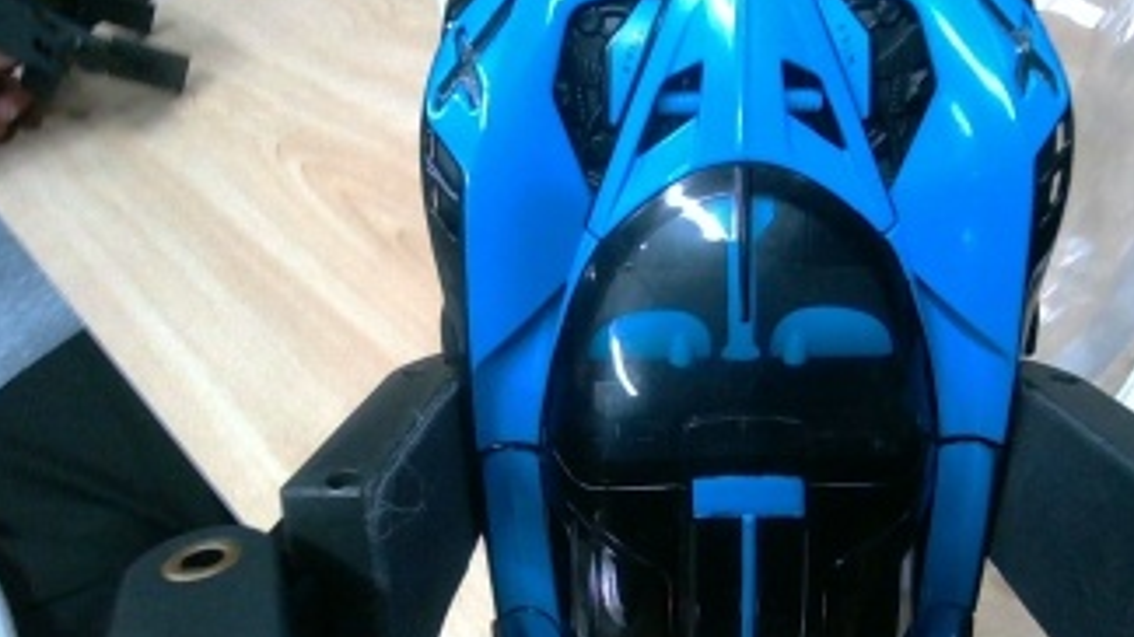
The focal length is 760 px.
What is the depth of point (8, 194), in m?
0.42
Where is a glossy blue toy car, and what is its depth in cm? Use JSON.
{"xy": [747, 141], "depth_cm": 7.6}
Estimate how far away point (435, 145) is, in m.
0.08
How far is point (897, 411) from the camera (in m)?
0.08
